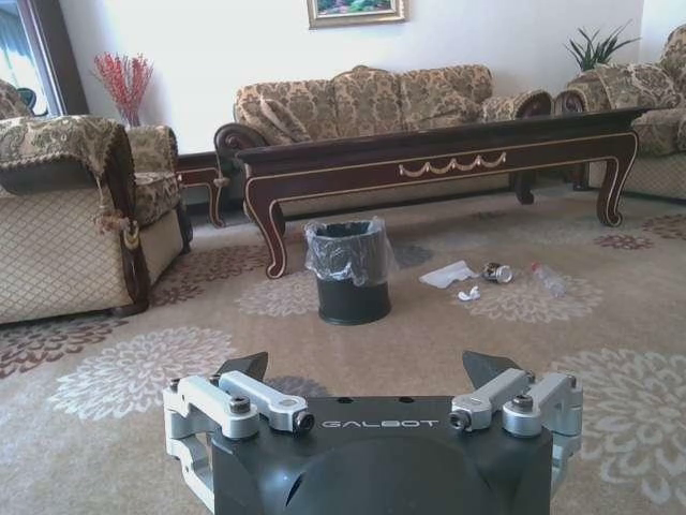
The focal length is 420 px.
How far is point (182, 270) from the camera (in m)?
1.99
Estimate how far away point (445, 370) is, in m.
0.96
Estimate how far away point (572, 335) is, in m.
1.04
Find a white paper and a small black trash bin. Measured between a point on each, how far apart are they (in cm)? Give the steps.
White paper: pixel (442, 278), depth ~ 149.4 cm
Small black trash bin: pixel (348, 254), depth ~ 117.5 cm
Gap across the image ~ 34.1 cm
Depth gap = 149.4 - 117.5 = 31.9 cm
Total distance = sqrt(gap across the image**2 + depth gap**2) = sqrt(34.1**2 + 31.9**2) = 46.7 cm
